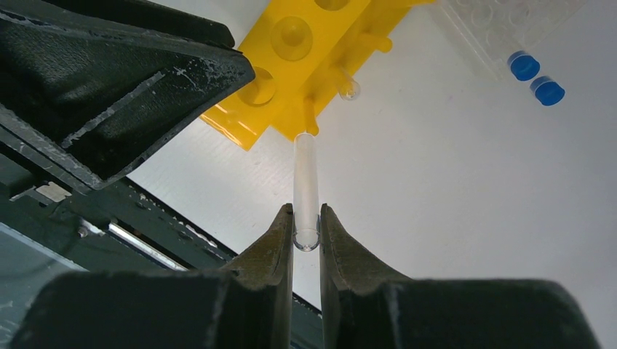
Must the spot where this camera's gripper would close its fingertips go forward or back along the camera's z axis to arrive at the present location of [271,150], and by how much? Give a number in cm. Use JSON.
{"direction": "forward", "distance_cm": 13.5}

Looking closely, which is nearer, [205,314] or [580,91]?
[205,314]

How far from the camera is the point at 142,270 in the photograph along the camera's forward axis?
332 millimetres

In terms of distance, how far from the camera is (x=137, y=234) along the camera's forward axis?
315 mm

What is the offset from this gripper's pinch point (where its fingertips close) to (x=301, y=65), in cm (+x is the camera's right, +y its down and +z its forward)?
(-0.4, -7.5, 1.8)

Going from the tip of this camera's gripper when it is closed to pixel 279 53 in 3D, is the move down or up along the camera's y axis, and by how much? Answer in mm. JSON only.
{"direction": "up", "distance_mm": 81}

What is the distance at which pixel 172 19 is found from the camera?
14.6 centimetres

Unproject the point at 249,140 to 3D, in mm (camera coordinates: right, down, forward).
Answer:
(-36, -20, 186)

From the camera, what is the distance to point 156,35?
4.50 inches

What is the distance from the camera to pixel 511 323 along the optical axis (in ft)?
0.10

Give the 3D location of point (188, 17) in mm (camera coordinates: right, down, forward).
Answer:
(-59, -76, 150)

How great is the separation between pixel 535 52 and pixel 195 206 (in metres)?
0.33

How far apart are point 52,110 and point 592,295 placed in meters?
0.56

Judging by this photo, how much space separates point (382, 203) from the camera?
0.32 m

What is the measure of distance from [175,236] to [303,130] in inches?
6.80

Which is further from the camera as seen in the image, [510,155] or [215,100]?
[510,155]

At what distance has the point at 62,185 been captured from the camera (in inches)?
4.79

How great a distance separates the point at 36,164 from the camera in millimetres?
110

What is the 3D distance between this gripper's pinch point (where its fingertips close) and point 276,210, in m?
0.17

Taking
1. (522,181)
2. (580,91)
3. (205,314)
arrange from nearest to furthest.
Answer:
1. (205,314)
2. (580,91)
3. (522,181)

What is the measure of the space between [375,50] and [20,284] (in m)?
0.43

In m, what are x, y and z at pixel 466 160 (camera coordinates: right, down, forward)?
(0.148, -0.014, 0.299)

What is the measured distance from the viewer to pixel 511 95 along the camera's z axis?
0.27m

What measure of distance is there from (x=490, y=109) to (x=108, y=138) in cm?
28.8

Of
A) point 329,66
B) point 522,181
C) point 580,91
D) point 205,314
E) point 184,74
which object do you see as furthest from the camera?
point 522,181

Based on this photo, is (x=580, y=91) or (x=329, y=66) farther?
(x=580, y=91)
